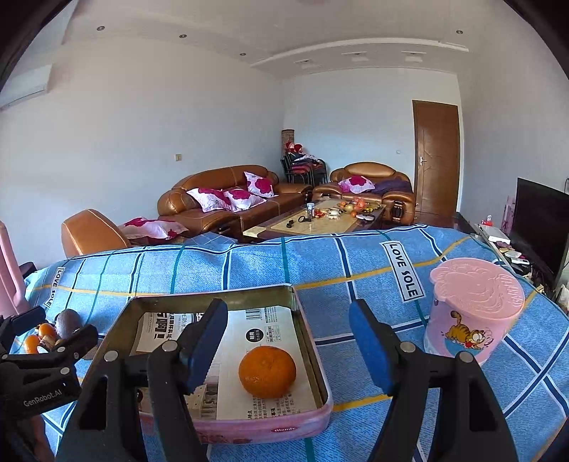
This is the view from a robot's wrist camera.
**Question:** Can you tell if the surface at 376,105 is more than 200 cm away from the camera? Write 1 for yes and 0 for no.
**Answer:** 1

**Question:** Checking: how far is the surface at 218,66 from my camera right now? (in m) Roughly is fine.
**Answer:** 2.41 m

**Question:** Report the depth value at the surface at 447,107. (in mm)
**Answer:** 2531 mm

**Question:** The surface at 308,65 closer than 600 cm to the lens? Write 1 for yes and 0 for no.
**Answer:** 1

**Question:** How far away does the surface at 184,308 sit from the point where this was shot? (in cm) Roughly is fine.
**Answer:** 23 cm

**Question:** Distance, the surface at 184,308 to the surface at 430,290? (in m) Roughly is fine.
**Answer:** 0.31 m

